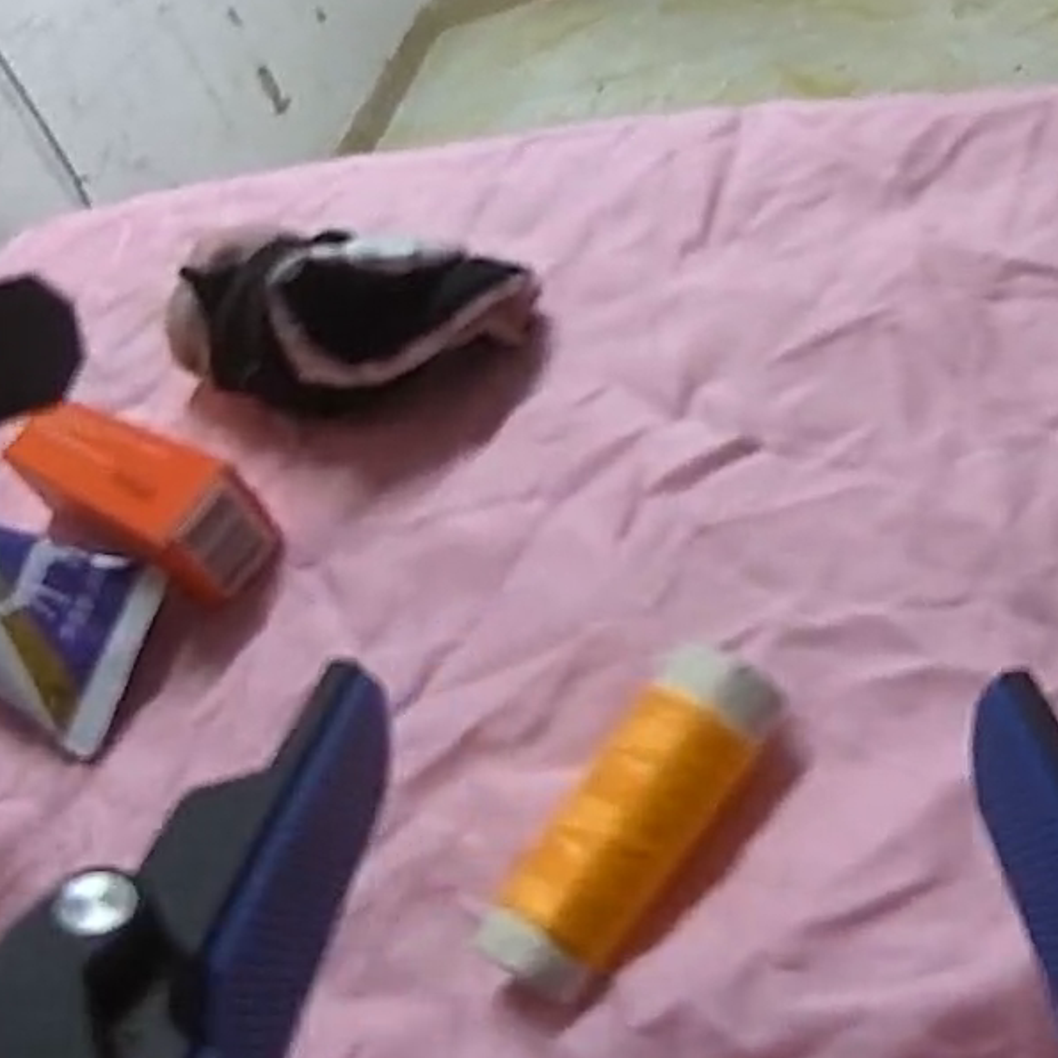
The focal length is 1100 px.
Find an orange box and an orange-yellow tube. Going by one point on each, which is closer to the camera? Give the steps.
Orange box: pixel (160, 498), depth: about 21.1 cm
Orange-yellow tube: pixel (635, 818), depth: about 14.7 cm
Comparison: 14.7 < 21.1
Answer: orange-yellow tube
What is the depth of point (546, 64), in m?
2.20
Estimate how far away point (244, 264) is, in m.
0.25
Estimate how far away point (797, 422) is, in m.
0.21
